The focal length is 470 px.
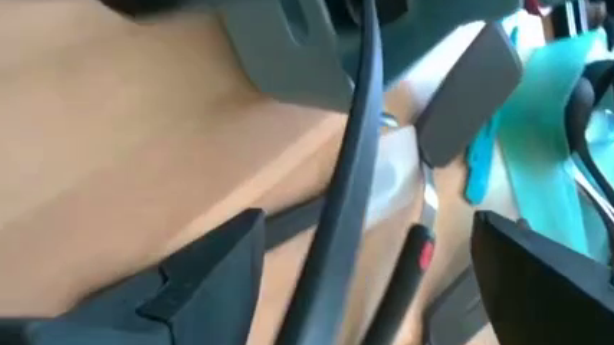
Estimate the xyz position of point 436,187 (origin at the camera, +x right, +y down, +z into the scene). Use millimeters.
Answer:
(110, 13, 392)

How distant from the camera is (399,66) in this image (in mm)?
277

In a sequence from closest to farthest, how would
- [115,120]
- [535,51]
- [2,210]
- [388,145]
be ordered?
[2,210] < [115,120] < [388,145] < [535,51]

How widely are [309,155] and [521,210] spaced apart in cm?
34.3

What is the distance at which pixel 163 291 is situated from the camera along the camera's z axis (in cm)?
6.8

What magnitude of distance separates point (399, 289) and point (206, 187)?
0.576 feet

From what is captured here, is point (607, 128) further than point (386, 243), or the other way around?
point (607, 128)

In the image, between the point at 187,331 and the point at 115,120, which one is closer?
the point at 187,331

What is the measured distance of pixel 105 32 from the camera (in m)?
0.191

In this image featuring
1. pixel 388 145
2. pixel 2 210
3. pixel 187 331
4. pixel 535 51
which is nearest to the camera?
pixel 187 331

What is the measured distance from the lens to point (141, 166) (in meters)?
0.207

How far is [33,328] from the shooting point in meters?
0.037

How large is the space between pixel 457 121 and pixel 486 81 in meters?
0.040

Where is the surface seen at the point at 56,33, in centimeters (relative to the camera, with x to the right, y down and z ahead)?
(-9.6, -5.4, 17.9)

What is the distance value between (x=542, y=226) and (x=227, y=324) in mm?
510

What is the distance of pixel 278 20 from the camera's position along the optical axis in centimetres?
20.1

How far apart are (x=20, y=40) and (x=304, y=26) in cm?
10.6

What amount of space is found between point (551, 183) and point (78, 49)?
441mm

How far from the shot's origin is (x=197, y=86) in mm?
224

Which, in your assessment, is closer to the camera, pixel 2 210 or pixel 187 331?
pixel 187 331

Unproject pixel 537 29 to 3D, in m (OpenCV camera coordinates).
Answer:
(0.277, -0.172, 0.540)

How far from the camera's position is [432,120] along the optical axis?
35.5cm

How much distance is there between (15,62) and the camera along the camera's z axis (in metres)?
0.170
